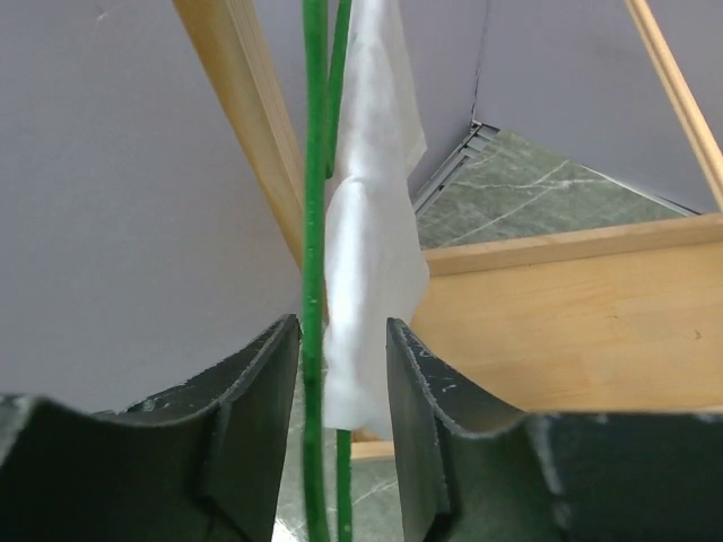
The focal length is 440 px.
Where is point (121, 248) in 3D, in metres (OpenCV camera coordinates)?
(-0.174, -0.018, 0.321)

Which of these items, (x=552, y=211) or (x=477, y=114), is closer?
(x=552, y=211)

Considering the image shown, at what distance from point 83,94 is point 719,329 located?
66.3cm

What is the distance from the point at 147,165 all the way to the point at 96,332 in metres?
0.143

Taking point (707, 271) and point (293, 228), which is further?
point (707, 271)

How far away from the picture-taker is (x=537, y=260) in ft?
1.887

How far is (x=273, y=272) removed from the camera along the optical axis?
0.495 m

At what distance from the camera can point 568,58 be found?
1.817 feet

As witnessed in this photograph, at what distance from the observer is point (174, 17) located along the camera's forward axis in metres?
0.261

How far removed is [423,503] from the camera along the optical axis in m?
0.062

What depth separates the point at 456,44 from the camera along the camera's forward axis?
0.553 metres

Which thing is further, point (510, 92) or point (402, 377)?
point (510, 92)

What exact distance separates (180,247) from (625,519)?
0.379m

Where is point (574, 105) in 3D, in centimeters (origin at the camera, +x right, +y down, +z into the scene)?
(29.4, -23.1, 60.0)

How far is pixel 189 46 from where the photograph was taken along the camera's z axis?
278mm

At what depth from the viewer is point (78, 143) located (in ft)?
0.846

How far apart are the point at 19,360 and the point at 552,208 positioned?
625 millimetres
